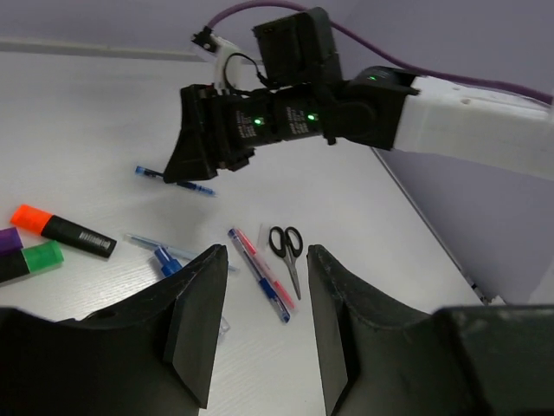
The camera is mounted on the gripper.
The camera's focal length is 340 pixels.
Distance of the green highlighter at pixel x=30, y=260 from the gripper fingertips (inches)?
12.3 in
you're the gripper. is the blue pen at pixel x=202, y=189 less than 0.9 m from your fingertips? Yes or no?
yes
